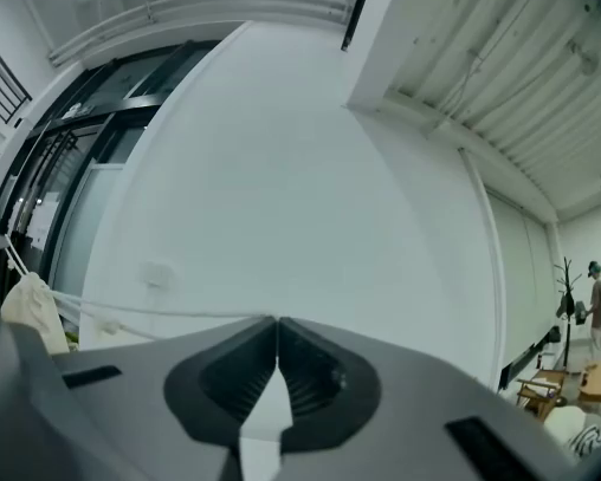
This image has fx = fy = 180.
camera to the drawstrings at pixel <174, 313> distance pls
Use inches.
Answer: 21.0in.
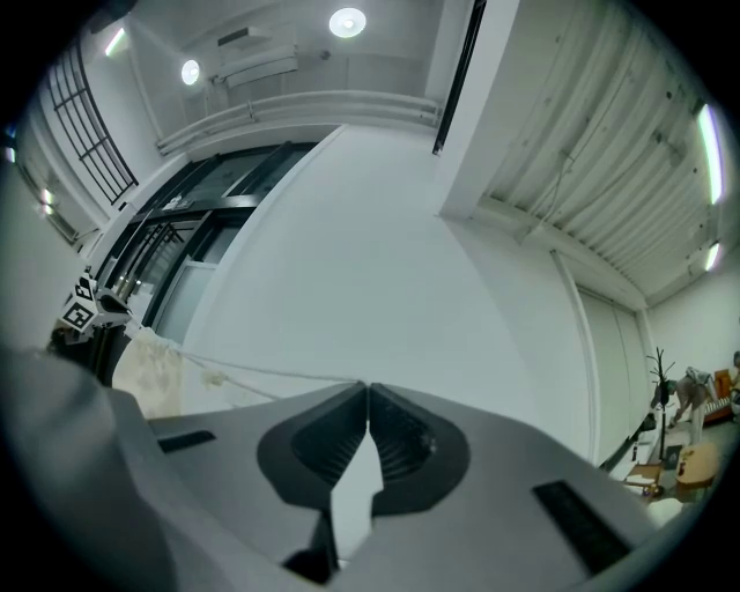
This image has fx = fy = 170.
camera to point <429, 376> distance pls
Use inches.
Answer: 24.0in.
